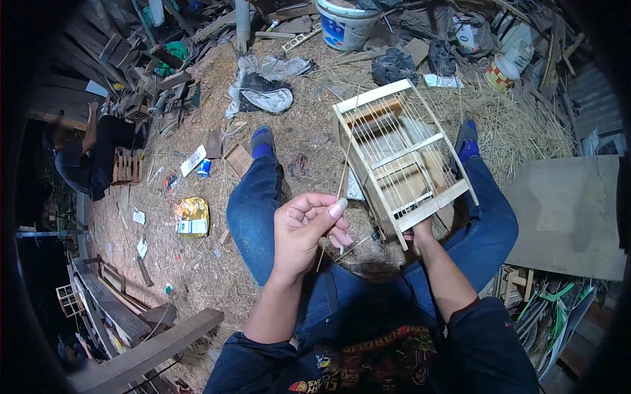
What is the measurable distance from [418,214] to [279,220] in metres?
0.286

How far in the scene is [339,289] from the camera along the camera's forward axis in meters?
0.473

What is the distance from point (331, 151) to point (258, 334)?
2.452 feet

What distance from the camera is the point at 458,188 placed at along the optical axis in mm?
380

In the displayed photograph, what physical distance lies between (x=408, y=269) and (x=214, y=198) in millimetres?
955

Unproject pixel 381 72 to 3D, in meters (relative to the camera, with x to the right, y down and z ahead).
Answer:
(0.262, -0.582, 0.745)

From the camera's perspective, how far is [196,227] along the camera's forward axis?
3.139ft

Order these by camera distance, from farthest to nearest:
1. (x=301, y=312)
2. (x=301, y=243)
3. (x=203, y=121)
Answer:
(x=203, y=121) > (x=301, y=312) > (x=301, y=243)

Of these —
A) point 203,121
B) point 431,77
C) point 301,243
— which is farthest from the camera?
point 203,121

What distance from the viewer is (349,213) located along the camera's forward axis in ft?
2.734

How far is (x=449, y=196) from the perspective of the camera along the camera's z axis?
38.1 centimetres

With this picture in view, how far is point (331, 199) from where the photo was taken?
25.9 centimetres

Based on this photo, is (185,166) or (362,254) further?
(185,166)

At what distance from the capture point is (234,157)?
0.919 meters

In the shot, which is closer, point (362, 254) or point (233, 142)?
point (362, 254)

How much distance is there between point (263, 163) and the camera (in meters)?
0.715

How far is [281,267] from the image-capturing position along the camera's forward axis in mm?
260

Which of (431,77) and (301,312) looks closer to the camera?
(301,312)

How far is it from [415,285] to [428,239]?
12.2cm

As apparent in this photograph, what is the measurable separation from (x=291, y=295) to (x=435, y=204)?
33.6cm

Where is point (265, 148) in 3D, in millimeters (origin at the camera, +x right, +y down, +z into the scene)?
(-261, -245, 877)

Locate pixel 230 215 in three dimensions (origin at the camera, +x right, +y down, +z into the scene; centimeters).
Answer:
(-21.1, 2.9, 42.9)

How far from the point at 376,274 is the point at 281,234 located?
1.485 ft
